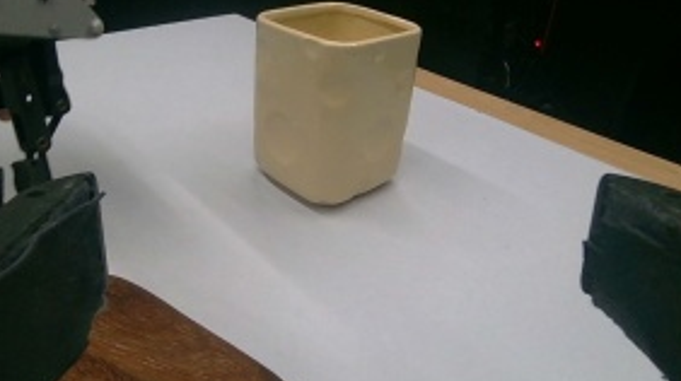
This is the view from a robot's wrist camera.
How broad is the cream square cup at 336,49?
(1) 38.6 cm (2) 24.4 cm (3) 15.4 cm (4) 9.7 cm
4
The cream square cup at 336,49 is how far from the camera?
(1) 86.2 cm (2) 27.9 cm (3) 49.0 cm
2
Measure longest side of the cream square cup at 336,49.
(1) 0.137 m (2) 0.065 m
1
